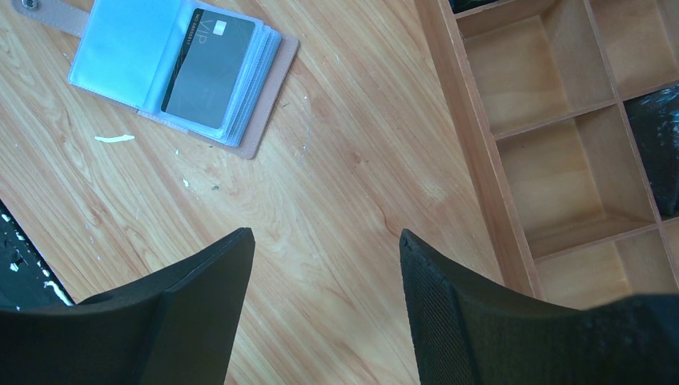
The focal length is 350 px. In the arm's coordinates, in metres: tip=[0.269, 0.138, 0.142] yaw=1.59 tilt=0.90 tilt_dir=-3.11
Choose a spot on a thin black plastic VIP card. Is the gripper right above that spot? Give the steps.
Thin black plastic VIP card: at (201, 87)
Going straight down, the gripper lands at: (332, 220)
Error right in the picture ≈ -0.099 m
Error up in the picture ≈ 0.101 m
Picture right, in the arm's axes = (cos(yaw), sin(yaw)) = (cos(1.59), sin(1.59)) = (-0.019, 1.000)
Picture up, in the arm's axes = (-sin(yaw), cos(yaw)) = (-1.000, -0.019)
Move = error right × picture right + error up × picture up = -0.099 × (-0.019, 1.000) + 0.101 × (-1.000, -0.019) = (-0.099, -0.101) m
New position = tip + move = (0.269, 0.138) + (-0.099, -0.101) = (0.170, 0.037) m
Length of the move = √((-0.099)² + (-0.101)²) = 0.141 m
Lined up (within 0.02 m)? 0.141 ≥ 0.02, so no
